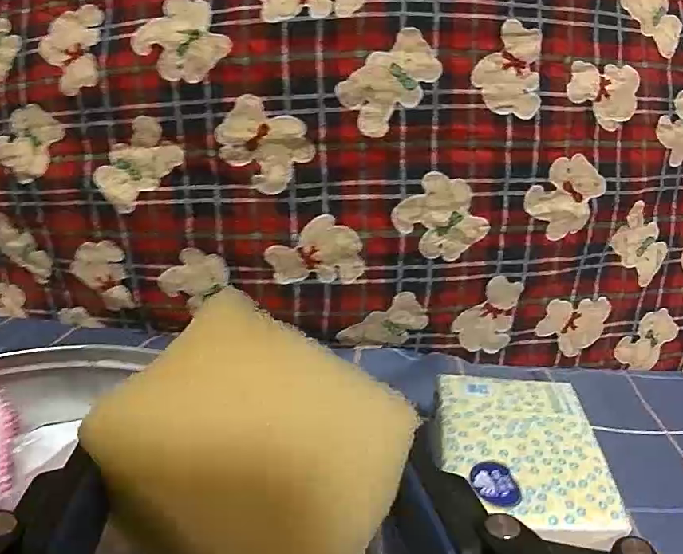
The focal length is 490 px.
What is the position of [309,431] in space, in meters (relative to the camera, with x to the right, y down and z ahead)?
(-0.006, 0.032, 0.097)

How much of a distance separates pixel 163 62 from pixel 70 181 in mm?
130

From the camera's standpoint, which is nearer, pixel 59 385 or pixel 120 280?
pixel 59 385

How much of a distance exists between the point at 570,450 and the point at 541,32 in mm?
294

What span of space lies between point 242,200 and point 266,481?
30.6 centimetres

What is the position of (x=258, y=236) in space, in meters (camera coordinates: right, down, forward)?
(-0.064, -0.032, 0.381)

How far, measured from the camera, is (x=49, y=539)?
63mm

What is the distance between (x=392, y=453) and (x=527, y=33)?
34.5cm

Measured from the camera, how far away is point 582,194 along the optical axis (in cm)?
37.4

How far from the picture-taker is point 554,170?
14.40 inches

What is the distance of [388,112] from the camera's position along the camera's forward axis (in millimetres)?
347

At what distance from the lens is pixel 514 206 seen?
376mm

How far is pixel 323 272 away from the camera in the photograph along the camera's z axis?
39.5cm

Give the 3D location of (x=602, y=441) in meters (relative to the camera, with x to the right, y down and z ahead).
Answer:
(0.198, 0.115, 0.313)

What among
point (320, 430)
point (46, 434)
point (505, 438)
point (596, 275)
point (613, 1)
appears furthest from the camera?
point (596, 275)

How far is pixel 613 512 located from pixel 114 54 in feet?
1.416

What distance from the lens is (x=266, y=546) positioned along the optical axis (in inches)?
3.19

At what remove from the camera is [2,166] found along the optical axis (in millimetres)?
355

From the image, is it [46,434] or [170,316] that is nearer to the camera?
[46,434]

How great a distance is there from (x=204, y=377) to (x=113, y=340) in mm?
350

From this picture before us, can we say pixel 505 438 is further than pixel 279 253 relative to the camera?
No

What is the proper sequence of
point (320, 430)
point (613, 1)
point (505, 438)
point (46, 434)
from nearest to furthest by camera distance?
point (320, 430) → point (505, 438) → point (46, 434) → point (613, 1)

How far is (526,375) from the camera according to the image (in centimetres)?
40.3
